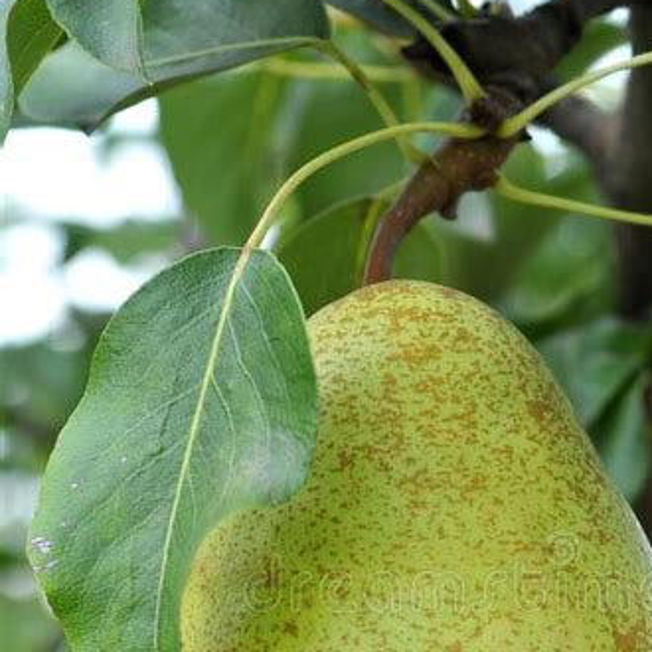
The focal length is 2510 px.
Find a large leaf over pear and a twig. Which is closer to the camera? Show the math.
Large leaf over pear: at (168, 459), depth ≈ 33.0 cm
Twig: at (435, 194), depth ≈ 38.3 cm
Compare the depths: 33.0 < 38.3
Closer to the camera: large leaf over pear
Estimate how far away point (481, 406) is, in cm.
36.2
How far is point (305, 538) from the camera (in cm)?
34.2
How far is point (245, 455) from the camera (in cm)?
32.5
